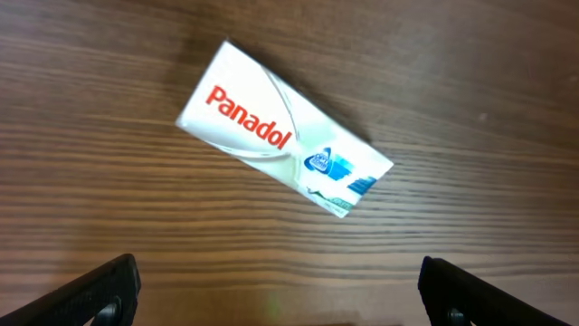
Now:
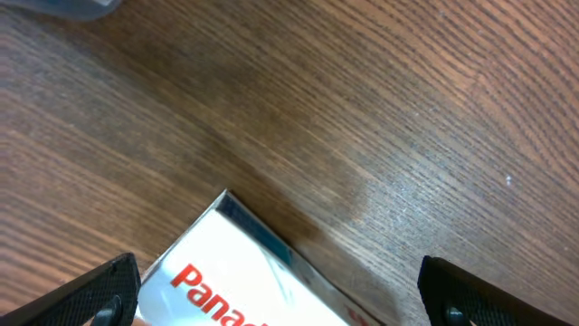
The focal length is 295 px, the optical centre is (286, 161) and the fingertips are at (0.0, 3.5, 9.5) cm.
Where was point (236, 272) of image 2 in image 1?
[245, 85]
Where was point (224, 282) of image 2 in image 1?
[240, 94]
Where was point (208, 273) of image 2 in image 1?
[229, 91]
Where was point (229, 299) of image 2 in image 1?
[246, 107]
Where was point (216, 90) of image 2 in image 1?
out of view
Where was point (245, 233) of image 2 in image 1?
[251, 58]
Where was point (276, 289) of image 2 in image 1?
[276, 95]
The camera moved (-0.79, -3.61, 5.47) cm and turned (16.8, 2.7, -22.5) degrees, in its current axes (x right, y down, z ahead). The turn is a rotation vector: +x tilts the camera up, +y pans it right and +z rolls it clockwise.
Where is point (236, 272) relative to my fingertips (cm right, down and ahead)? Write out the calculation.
Same point in image 1: (245, 85)
Lens distortion: small
Without the rotation = (245, 85) rotated by (-16.8, -2.7, 22.5) degrees = (248, 159)
Shift in y = 159 − 272 = -113 px
Pixels from centre = 159 − 161 = -2 px
Depth = (focal length × move down − pixels from centre × move ahead) / shift = (295 × (-3.61) − (-2) × 5.47) / (-113) = (-1064.95 − (-10.94)) / (-113) = -1054.01 / (-113) = 9.3 cm
Right of the camera = (x − centre x) × depth / focal length = (236 − 286) × 9.3 / 295 = -1.6 cm
Down from the camera = (y − centre y) × depth / focal length = (272 − 161) × 9.3 / 295 = 3.5 cm
Offset = (right, down, depth) − fingertips = (-1.6, 3.5, 9.3) − (0.0, 3.5, 9.5) = (-1.6, 0.0, -0.2) cm
Between the fingers? yes
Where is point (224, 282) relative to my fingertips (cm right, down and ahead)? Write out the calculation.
Same point in image 1: (240, 94)
Lens distortion: small
Without the rotation = (240, 94) rotated by (-16.8, -2.7, 22.5) degrees = (239, 165)
Shift in y = 165 − 282 = -117 px
Pixels from centre = 165 − 161 = 4 px
Depth = (focal length × move down − pixels from centre × move ahead) / shift = (295 × (-3.61) − 4 × 5.47) / (-117) = (-1064.95 − 21.88) / (-117) = -1086.83 / (-117) = 9.3 cm
Right of the camera = (x − centre x) × depth / focal length = (224 − 286) × 9.3 / 295 = -2.0 cm
Down from the camera = (y − centre y) × depth / focal length = (282 − 161) × 9.3 / 295 = 3.8 cm
Offset = (right, down, depth) − fingertips = (-2.0, 3.8, 9.3) − (0.0, 3.5, 9.5) = (-2.0, 0.3, -0.2) cm
Between the fingers? yes
